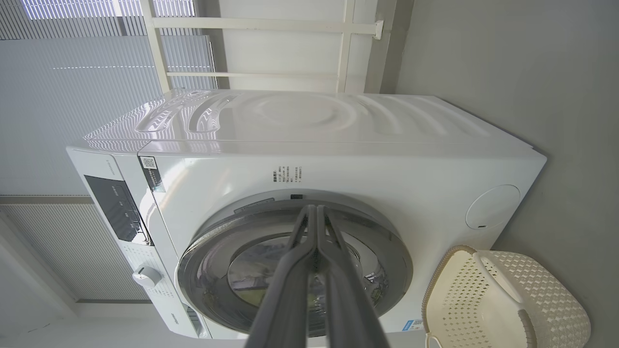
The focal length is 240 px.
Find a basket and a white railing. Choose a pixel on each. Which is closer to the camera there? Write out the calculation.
Basket: at (497, 305), depth ≈ 51.2 cm
White railing: at (349, 28), depth ≈ 92.0 cm
Comparison: 51.2 < 92.0
Answer: basket
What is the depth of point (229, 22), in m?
0.82
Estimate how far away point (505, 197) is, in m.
0.41
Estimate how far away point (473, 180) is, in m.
0.38
